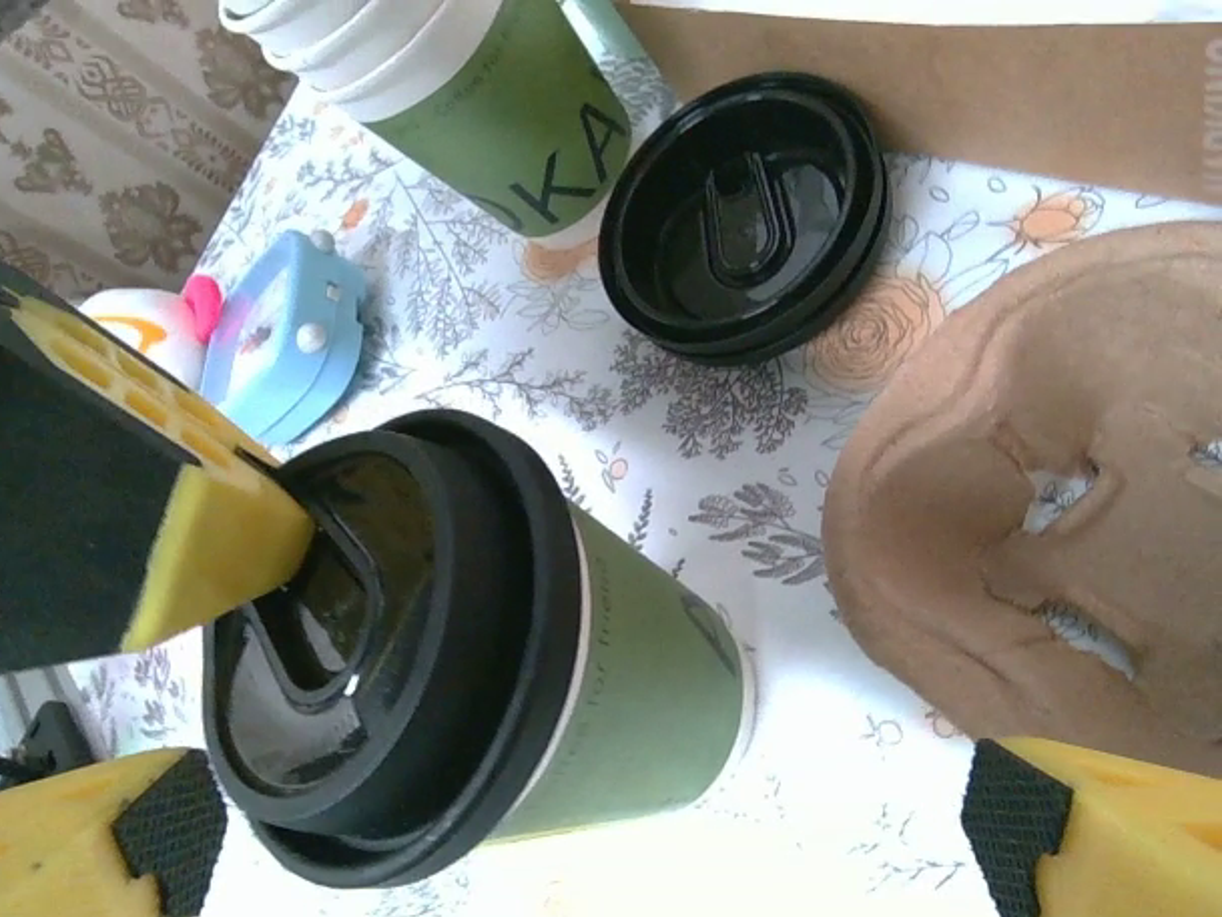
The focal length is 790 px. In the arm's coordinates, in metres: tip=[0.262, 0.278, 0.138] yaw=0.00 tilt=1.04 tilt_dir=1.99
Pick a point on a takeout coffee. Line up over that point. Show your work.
Takeout coffee: at (540, 663)
Going straight down, the gripper lands at: (898, 820)
Offset right in the picture: about -0.020 m
Offset up in the picture: about 0.020 m
Picture right, in the arm's axes = (cos(yaw), sin(yaw)) = (cos(0.00), sin(0.00)) = (1.000, 0.000)
Picture up, in the arm's axes = (-sin(yaw), cos(yaw)) = (0.000, 1.000)
Move = offset right * picture right + offset up * picture up = -0.020 * (1.000, 0.000) + 0.020 * (0.000, 1.000) = (-0.020, 0.020) m
Goal = tip + move = (0.262, 0.278) + (-0.020, 0.020) = (0.242, 0.298) m
Length of the move = sqrt((-0.020)^2 + 0.020^2) = 0.028 m
Already lined up (within 0.02 m)? 0.028 >= 0.02, so no
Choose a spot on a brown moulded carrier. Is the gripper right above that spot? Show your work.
Brown moulded carrier: at (1040, 522)
Going straight down, the gripper lands at: (898, 820)
Offset right in the picture: about 0.047 m
Offset up in the picture: about 0.064 m
Picture right, in the arm's axes = (cos(yaw), sin(yaw)) = (cos(0.00), sin(0.00)) = (1.000, 0.000)
Picture up, in the arm's axes = (-sin(yaw), cos(yaw)) = (0.000, 1.000)
Move = offset right * picture right + offset up * picture up = 0.047 * (1.000, 0.000) + 0.064 * (0.000, 1.000) = (0.047, 0.064) m
Goal = tip + move = (0.262, 0.278) + (0.047, 0.064) = (0.309, 0.342) m
Length of the move = sqrt(0.047^2 + 0.064^2) = 0.079 m
Lined up (within 0.02 m)? 0.079 >= 0.02, so no
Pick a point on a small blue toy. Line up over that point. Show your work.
Small blue toy: at (279, 332)
Going straight down, the gripper lands at: (898, 820)
Offset right in the picture: about -0.211 m
Offset up in the picture: about 0.207 m
Picture right, in the arm's axes = (cos(yaw), sin(yaw)) = (cos(0.00), sin(0.00)) = (1.000, 0.000)
Picture up, in the arm's axes = (-sin(yaw), cos(yaw)) = (0.000, 1.000)
Move = offset right * picture right + offset up * picture up = -0.211 * (1.000, 0.000) + 0.207 * (0.000, 1.000) = (-0.211, 0.207) m
Goal = tip + move = (0.262, 0.278) + (-0.211, 0.207) = (0.051, 0.485) m
Length of the move = sqrt((-0.211)^2 + 0.207^2) = 0.296 m
Already lined up (within 0.02 m)? 0.296 >= 0.02, so no
